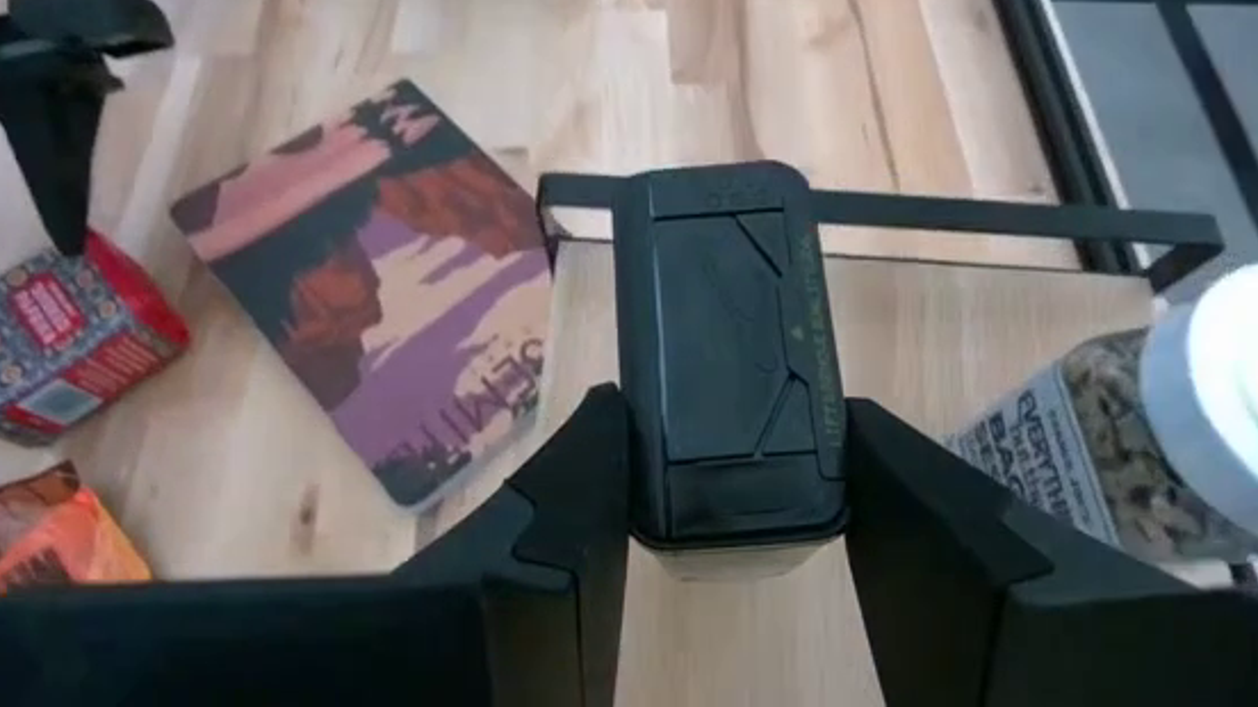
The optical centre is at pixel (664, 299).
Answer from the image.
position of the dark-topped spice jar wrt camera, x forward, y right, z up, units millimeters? (104, 9, -6)
